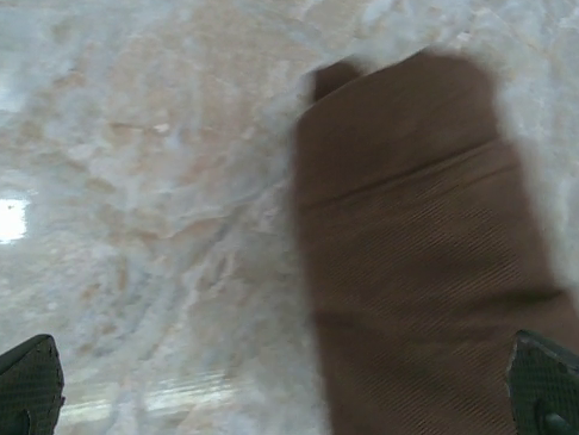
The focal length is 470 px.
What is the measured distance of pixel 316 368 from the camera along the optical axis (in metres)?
0.311

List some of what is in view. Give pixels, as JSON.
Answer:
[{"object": "pants", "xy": [421, 266]}]

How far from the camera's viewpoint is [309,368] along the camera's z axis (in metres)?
0.310

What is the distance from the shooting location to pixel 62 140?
10.48 inches

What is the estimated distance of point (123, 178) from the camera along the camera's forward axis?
10.87 inches

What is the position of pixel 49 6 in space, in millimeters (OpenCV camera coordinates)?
(-141, -124, 263)

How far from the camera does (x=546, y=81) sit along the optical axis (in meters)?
0.361

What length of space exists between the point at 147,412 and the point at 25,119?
0.614 feet

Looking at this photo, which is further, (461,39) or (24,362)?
(461,39)

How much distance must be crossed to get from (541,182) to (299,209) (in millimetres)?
200

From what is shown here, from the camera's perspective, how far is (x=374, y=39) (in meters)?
0.321

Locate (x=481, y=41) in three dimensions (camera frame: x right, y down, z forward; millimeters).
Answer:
(143, -132, 345)

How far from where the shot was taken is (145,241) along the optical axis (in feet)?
0.919

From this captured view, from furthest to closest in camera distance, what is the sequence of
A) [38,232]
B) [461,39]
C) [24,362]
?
[461,39] > [38,232] > [24,362]

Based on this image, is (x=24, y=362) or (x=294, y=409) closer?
(x=24, y=362)

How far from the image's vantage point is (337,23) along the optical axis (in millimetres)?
313

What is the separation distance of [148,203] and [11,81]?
0.340 ft

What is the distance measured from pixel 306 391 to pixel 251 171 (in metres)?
0.148
